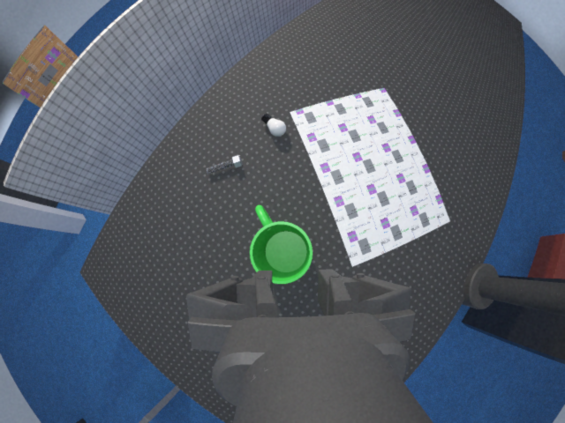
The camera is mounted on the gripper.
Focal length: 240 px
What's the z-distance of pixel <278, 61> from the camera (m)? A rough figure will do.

It's about 0.44 metres away.

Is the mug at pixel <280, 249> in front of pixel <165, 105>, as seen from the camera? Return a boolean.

True

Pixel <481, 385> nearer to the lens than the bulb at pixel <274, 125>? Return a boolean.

False

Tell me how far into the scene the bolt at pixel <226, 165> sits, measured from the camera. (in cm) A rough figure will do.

Looks like 39 centimetres.

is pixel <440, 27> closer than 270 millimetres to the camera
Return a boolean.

False

